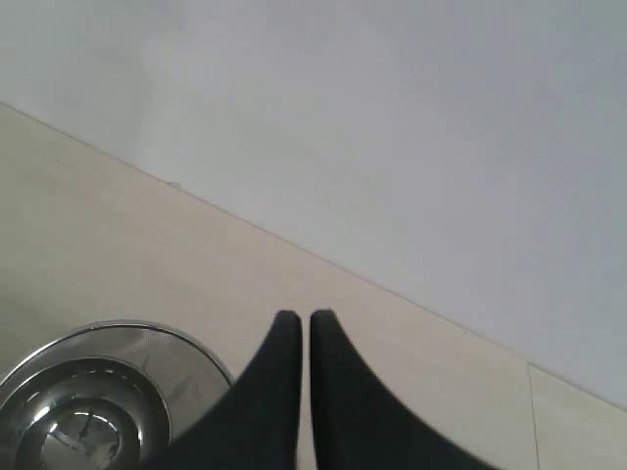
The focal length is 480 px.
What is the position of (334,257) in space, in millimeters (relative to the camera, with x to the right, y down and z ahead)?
(28, 55, 641)

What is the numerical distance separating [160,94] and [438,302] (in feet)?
1.42

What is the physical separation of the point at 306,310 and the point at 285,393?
0.52 m

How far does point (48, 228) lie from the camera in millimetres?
526

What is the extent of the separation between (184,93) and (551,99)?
1.216 feet

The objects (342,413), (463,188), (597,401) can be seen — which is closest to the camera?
(342,413)

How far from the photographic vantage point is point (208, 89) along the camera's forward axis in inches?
20.66

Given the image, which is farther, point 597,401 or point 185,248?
point 597,401

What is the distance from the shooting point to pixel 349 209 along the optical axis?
581 mm

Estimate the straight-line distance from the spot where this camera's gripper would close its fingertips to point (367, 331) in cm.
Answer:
49.9

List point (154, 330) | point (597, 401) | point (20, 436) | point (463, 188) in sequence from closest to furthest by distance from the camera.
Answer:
point (20, 436)
point (154, 330)
point (463, 188)
point (597, 401)

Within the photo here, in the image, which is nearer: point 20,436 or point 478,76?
point 20,436

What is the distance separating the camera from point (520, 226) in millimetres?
533

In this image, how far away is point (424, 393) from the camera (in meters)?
0.57

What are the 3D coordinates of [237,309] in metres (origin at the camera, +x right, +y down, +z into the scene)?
(-0.086, 0.107, 0.548)

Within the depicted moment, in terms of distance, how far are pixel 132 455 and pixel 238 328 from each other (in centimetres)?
16.7

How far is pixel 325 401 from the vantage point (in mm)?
78

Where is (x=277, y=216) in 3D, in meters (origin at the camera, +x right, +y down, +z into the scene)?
(-0.046, 0.002, 0.621)

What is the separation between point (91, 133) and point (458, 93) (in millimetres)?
443

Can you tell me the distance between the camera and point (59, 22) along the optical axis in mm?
522

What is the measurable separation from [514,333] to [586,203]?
0.740 feet

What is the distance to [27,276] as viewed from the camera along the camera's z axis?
0.48 metres

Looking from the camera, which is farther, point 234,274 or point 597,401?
point 597,401

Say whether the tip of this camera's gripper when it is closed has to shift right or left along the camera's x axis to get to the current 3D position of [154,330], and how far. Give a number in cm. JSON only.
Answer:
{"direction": "left", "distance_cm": 14.1}

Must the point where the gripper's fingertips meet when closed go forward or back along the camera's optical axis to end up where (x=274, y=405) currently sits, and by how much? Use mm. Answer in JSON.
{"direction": "back", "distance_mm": 45}

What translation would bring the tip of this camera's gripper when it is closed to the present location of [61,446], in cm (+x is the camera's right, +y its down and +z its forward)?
(-19.7, 15.0, 26.2)

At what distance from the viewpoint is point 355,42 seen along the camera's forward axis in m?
0.45
